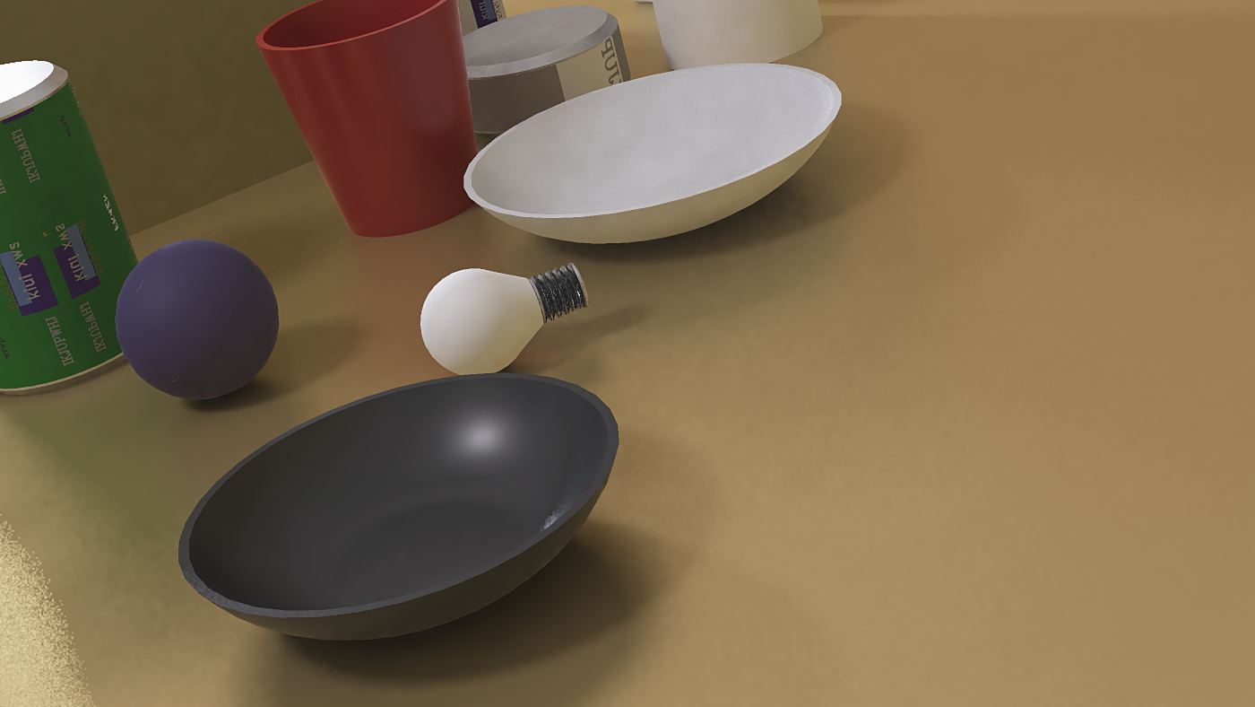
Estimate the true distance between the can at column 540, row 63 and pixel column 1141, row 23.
About 259 mm.

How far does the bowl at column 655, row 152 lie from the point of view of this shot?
It's roughly 799 mm from the lens.

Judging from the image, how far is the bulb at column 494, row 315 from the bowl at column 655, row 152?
Approximately 185 mm.

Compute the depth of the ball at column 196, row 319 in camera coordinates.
The depth is 659 mm.

